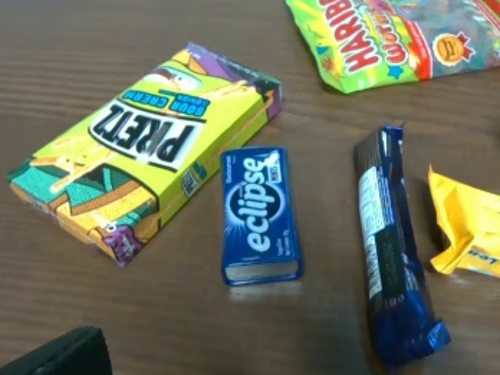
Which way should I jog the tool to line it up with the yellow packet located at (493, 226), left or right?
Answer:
right
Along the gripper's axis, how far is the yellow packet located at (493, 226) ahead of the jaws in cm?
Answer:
12.2 cm
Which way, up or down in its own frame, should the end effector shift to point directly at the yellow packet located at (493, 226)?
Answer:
down
